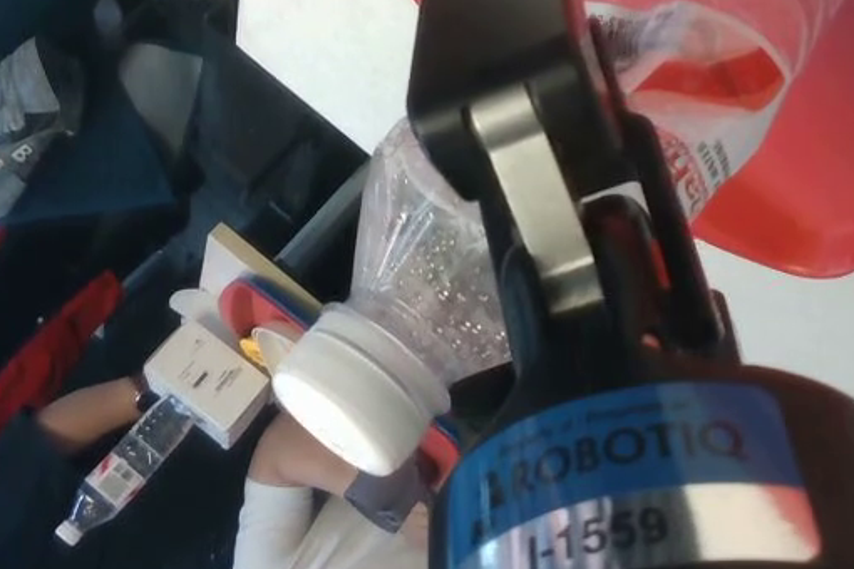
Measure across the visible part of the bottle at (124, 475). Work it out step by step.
Actual size: about 5.7 cm
Endpoints: (106, 458), (139, 489)
Size in the image = sqrt((139 - 106)^2 + (489 - 458)^2) = 45 px
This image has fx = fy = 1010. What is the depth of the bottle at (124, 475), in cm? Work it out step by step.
Depth = focal length * actual size / size in the image = 1010 * 5.7 / 45 = 127.9 cm
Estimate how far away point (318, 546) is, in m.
1.813
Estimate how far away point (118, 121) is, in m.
1.927
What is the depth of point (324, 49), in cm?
58.9
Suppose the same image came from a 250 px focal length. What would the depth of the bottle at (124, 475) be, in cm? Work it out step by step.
Depth = focal length * actual size / size in the image = 250 * 5.7 / 45 = 31.7 cm
